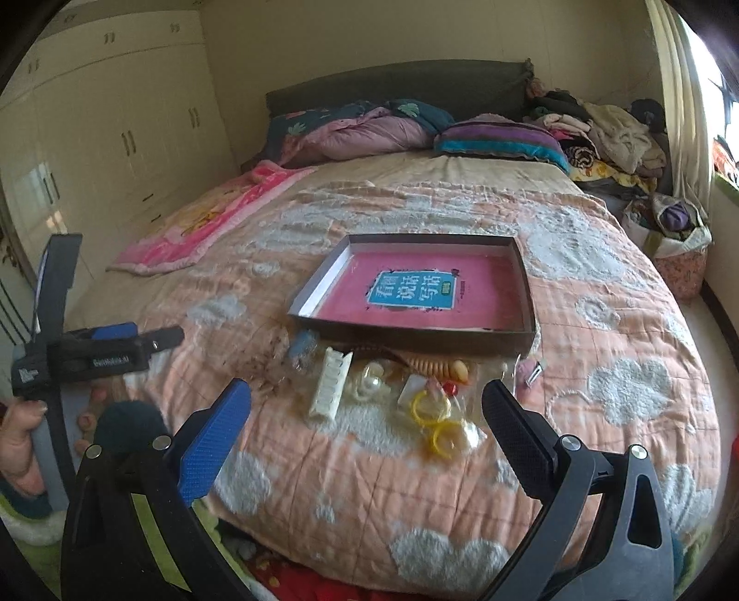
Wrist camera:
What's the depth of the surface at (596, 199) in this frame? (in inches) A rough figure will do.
23 inches
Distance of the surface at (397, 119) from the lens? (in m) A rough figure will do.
1.20 metres
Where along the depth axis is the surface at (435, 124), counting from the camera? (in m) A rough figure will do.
1.18 metres
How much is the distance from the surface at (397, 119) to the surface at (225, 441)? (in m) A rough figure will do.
1.49 metres
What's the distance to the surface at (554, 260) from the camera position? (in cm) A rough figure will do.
42 centimetres
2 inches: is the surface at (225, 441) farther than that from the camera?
Yes
